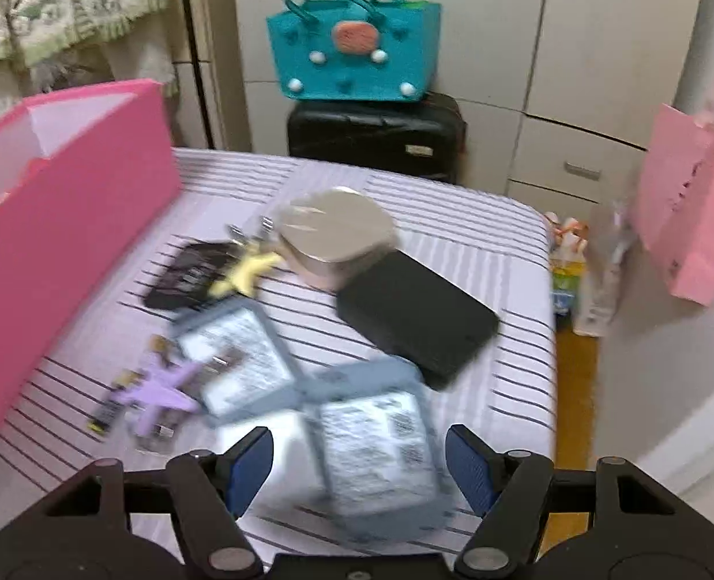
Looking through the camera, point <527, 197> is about 106.5 centimetres away.
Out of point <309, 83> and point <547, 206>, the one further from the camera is point <547, 206>.
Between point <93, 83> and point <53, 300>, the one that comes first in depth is point <53, 300>.
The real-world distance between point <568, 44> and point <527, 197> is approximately 43.4 centimetres.
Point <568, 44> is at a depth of 75.5 centimetres.
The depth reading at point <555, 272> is 104.3 centimetres.
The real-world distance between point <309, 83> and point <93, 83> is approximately 96.5 centimetres.
